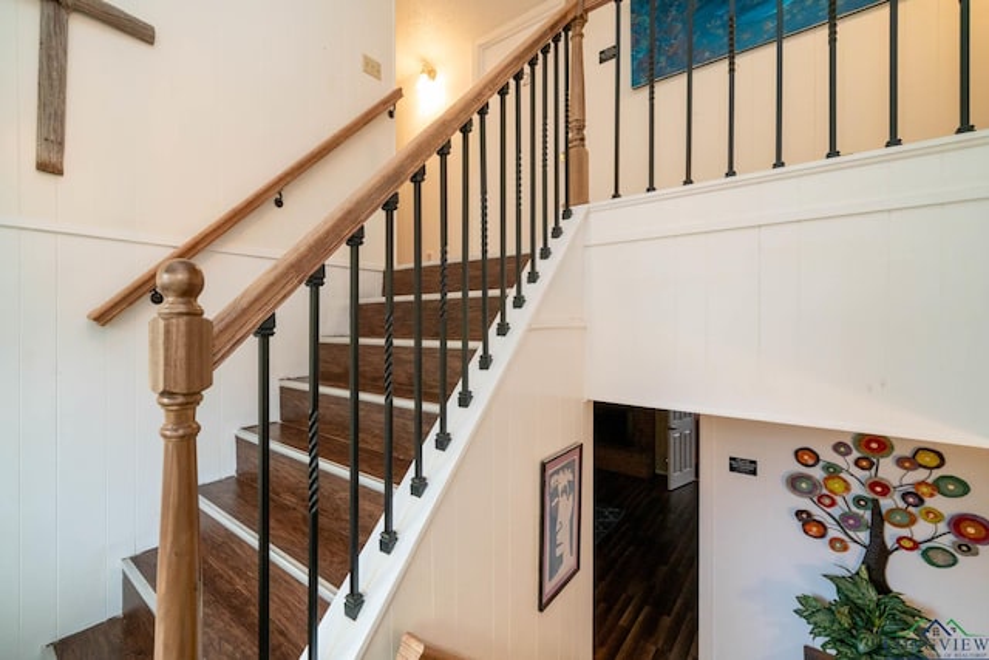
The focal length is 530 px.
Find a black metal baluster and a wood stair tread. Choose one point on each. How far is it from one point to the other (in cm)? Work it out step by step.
Black metal baluster: pixel (356, 592), depth ≈ 118.5 cm
Wood stair tread: pixel (299, 512), depth ≈ 167.2 cm
Gap across the image ≈ 30.8 cm
Depth gap = 167.2 - 118.5 = 48.7 cm
Straight-line distance = √(gap across the image² + depth gap²) = √(30.8² + 48.7²) = 57.6 cm
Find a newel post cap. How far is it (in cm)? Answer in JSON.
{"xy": [180, 333], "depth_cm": 87.2}
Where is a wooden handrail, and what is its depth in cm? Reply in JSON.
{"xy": [238, 212], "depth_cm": 206.4}
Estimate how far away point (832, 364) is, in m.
1.491
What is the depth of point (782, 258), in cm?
155.4
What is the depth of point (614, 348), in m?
1.894
